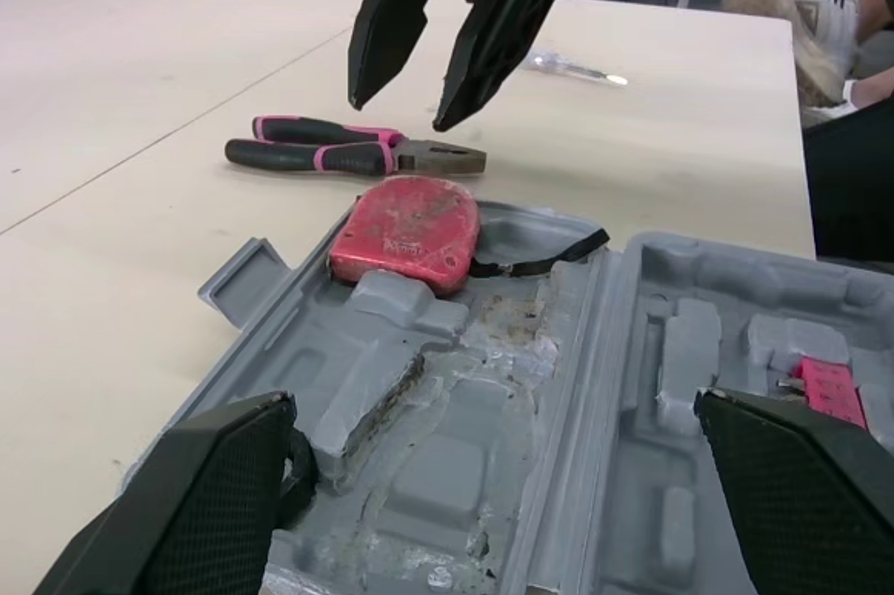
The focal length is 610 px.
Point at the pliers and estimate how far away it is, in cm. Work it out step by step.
Position in the image: (290, 143)
Edge pixels: (230, 140), (485, 154)
Size in the image = sqrt((485 - 230)^2 + (154 - 140)^2) = 255 px
Actual size: about 15.4 cm
Distance from the camera = focal length * actual size / size in the image = 610 * 15.4 / 255 = 36.8 cm
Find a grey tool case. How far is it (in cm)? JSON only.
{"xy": [508, 443], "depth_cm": 20.2}
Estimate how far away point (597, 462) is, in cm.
18.3
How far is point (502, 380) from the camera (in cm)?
22.4
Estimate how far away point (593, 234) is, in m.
0.267
